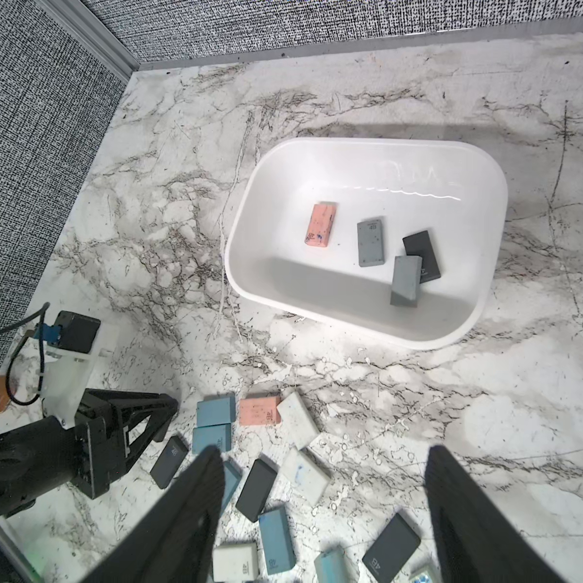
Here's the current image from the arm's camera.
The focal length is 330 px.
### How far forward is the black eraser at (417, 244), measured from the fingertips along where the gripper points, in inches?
Around 9.4 inches to go.

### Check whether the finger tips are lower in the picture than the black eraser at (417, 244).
Yes.

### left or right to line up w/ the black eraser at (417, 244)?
Right, that's it.

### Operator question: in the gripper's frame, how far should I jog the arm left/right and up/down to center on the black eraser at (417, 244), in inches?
It's 3.4 inches right and 0.9 inches down in the gripper's frame.

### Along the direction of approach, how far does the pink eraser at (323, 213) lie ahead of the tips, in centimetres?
30.4 centimetres in the pointing direction.

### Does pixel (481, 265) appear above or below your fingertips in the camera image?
In the camera image, pixel (481, 265) is above the fingertips.

